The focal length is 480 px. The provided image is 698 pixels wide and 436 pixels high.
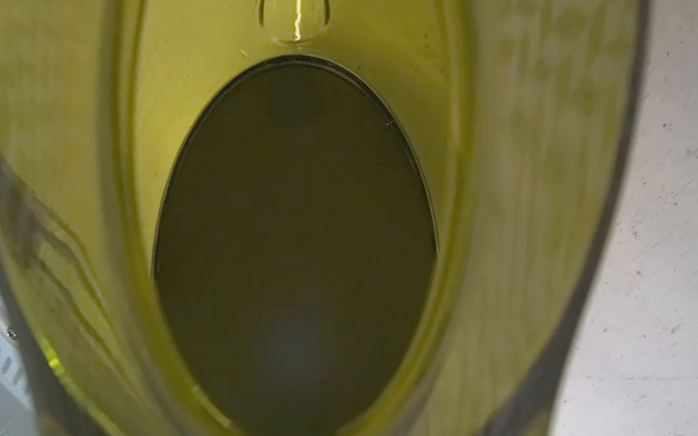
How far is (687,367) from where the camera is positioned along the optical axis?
0.788 feet

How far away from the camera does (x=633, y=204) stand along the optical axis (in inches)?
9.03

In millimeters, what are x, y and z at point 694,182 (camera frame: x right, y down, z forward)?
(135, -11, 226)

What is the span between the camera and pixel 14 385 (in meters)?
0.30

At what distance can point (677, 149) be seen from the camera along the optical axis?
22.4 centimetres

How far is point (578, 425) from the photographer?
9.95 inches

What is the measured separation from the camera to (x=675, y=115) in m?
0.22

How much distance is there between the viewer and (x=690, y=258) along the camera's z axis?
0.758ft

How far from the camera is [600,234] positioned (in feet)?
0.76

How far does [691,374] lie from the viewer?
241 millimetres
